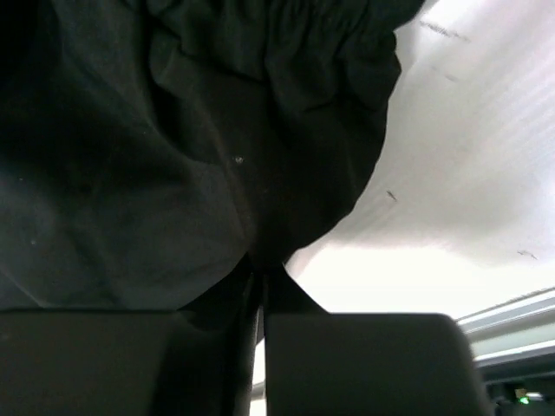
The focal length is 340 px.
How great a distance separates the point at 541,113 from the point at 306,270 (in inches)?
4.63

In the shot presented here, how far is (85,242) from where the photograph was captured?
0.565 feet

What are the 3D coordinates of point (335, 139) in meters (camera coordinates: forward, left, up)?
(0.109, -0.018, 0.024)

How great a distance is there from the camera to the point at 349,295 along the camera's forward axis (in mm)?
185

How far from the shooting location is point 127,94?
0.115m

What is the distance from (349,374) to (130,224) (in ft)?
0.503

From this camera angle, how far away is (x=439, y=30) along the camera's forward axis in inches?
3.38

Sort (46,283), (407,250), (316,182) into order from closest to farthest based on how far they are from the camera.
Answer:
(316,182) < (407,250) < (46,283)

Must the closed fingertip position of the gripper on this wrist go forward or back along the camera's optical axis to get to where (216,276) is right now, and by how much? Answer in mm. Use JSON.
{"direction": "forward", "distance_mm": 25}

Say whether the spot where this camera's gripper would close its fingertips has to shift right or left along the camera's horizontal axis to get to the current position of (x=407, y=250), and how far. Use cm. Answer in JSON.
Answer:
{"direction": "right", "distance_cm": 6.3}

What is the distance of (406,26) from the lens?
0.087 meters

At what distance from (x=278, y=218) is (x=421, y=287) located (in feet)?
0.281

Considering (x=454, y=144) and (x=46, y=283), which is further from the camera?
(x=46, y=283)

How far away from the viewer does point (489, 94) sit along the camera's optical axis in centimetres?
9.4

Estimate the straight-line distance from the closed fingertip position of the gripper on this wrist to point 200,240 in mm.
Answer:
32

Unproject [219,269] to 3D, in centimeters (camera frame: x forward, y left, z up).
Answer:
(17.0, 2.9, -2.8)

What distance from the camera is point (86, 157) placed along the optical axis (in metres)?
0.143

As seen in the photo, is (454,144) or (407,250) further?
(407,250)

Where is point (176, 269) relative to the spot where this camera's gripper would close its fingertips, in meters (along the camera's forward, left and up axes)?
(0.028, 0.047, -0.013)

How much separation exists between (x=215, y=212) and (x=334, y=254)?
59 mm

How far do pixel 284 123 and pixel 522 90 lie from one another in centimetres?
6.7

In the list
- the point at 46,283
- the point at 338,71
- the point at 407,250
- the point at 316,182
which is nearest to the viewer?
the point at 338,71

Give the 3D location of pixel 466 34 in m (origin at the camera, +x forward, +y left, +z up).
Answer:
(0.085, -0.048, 0.045)

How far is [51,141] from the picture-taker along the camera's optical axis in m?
0.140

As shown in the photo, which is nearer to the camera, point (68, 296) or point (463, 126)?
point (463, 126)

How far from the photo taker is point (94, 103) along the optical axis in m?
0.125

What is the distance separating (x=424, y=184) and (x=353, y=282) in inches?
2.84
